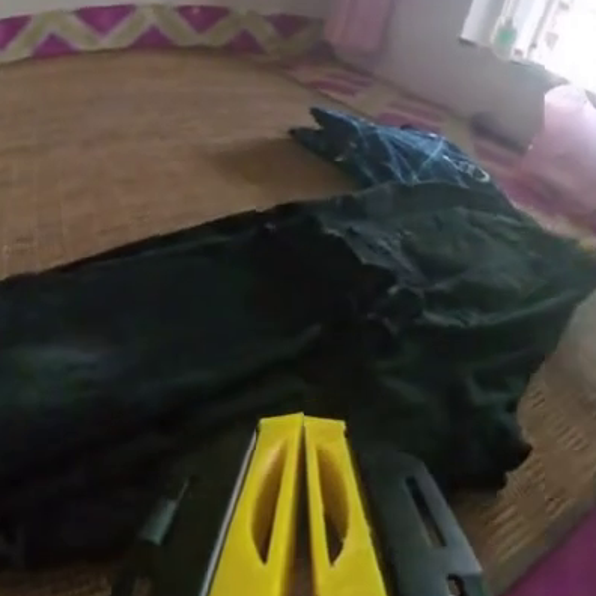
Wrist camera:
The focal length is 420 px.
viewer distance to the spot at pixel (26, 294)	31.9 centimeters
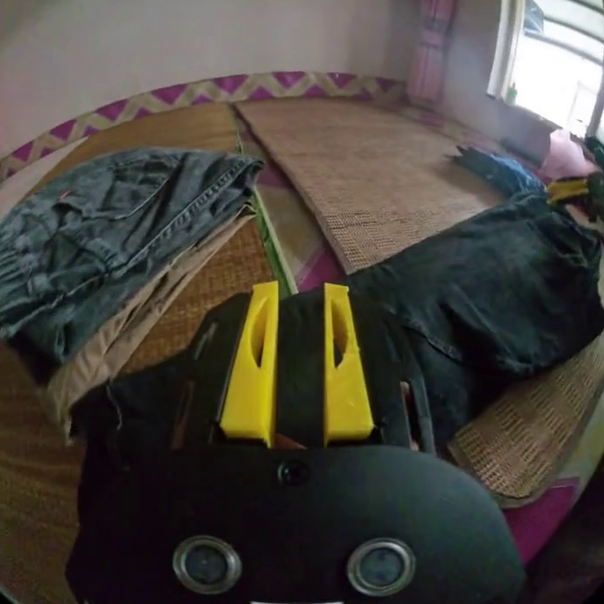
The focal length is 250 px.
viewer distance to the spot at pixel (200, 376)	7.7 centimeters
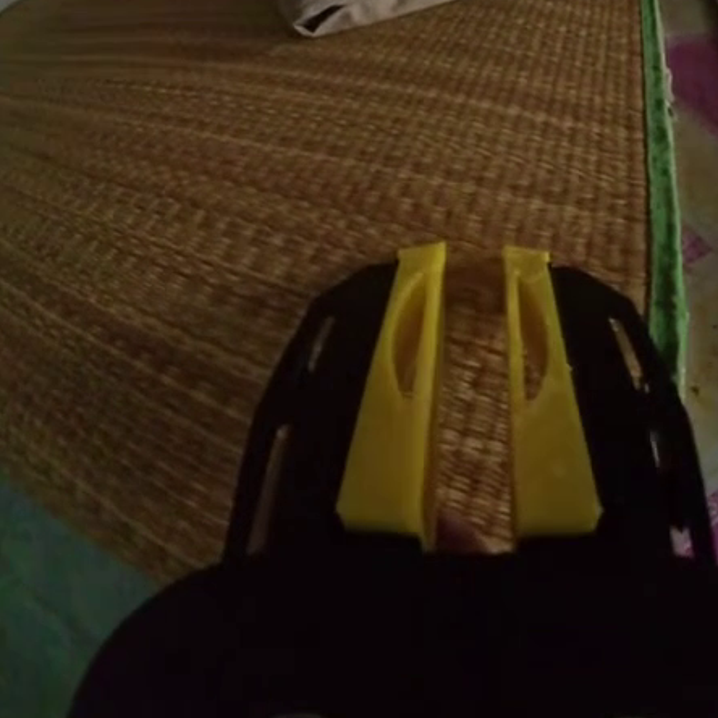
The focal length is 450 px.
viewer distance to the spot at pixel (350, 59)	34.6 centimeters
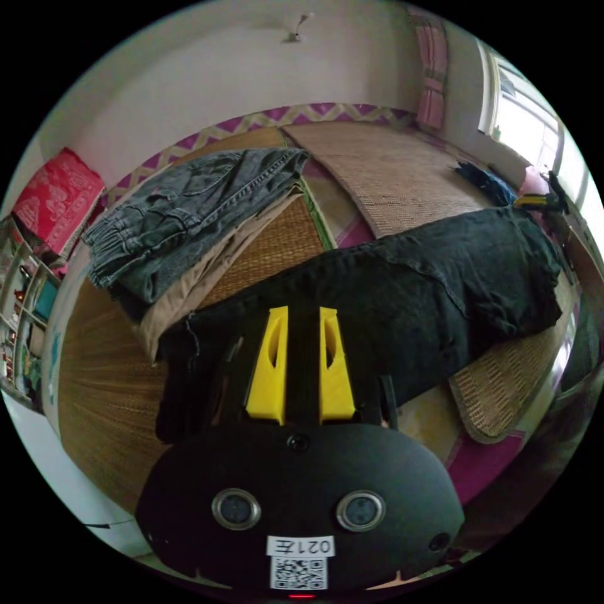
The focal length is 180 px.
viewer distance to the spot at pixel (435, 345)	21.3 centimeters
